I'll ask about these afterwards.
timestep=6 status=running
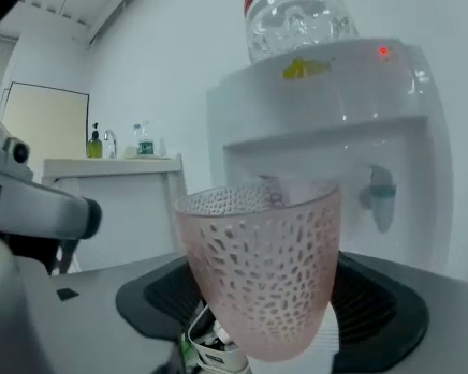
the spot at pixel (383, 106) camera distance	10.1 centimetres
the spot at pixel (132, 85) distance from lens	85.6 centimetres
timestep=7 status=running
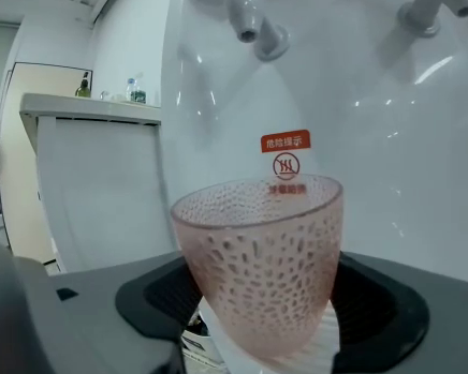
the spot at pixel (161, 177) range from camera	65.0 centimetres
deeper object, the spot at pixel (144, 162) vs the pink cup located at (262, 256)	The spot at pixel (144, 162)
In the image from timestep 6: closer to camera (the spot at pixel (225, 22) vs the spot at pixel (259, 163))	The spot at pixel (259, 163)
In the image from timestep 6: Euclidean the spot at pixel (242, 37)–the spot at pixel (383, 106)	65.2 centimetres
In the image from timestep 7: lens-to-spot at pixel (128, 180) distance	54.3 centimetres
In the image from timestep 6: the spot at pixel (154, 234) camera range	66.4 centimetres
